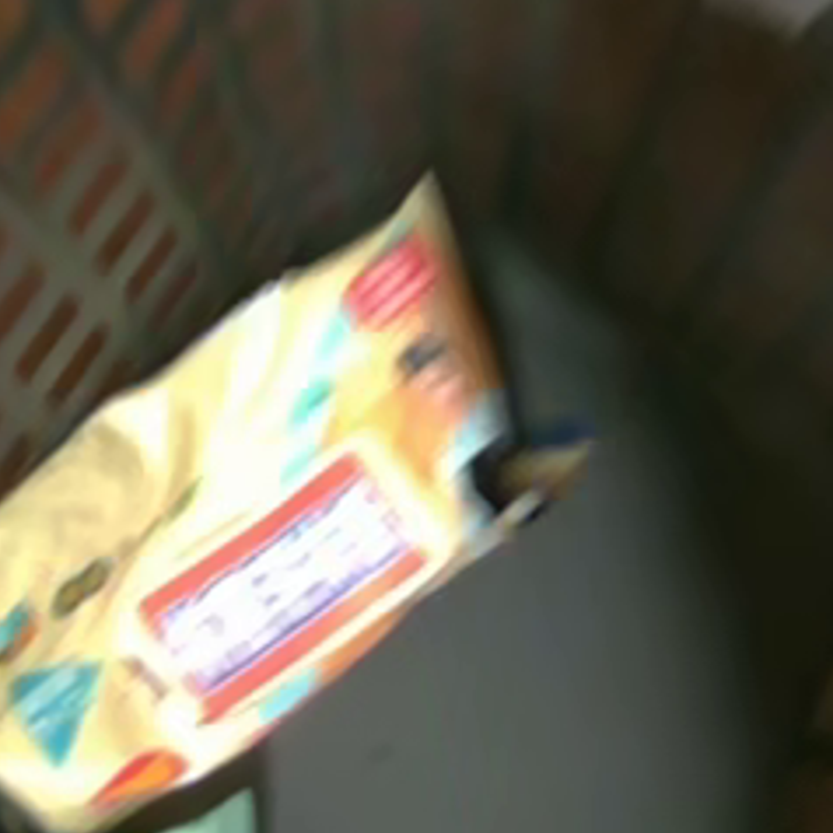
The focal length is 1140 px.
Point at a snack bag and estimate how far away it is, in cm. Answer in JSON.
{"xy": [253, 505], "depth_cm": 34.1}
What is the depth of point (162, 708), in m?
0.333
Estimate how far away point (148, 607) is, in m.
0.335
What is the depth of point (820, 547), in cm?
39.6
